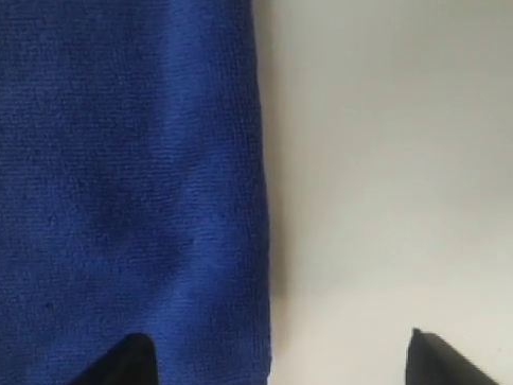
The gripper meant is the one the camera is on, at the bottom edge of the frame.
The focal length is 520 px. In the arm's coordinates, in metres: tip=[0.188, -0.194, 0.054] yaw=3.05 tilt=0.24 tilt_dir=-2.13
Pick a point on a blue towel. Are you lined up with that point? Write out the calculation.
Blue towel: at (103, 209)
Where the gripper would land: (268, 326)
Gap right in the image ≈ -0.044 m
Gap up in the image ≈ 0.034 m
Image right, in the arm's axes = (cos(yaw), sin(yaw)) = (cos(3.05), sin(3.05)) = (-0.996, 0.091)
Image up, in the arm's axes = (-sin(yaw), cos(yaw)) = (-0.091, -0.996)
Move = gap right × image right + gap up × image up = -0.044 × (-0.996, 0.091) + 0.034 × (-0.091, -0.996) = (0.041, -0.038) m
Target = tip + move = (0.188, -0.194) + (0.041, -0.038) = (0.229, -0.232) m
Length of the move = √(0.041² + (-0.038)²) = 0.056 m
Lined up (within 0.02 m)? 0.056 ≥ 0.02, so no
